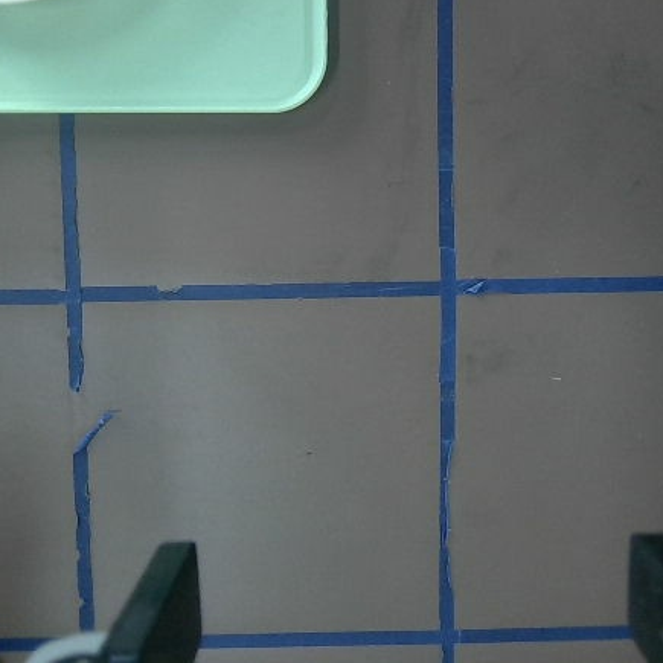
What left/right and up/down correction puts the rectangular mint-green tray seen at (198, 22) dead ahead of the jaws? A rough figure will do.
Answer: left 113 mm / up 201 mm
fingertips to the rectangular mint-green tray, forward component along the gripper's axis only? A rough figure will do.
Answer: 303 mm
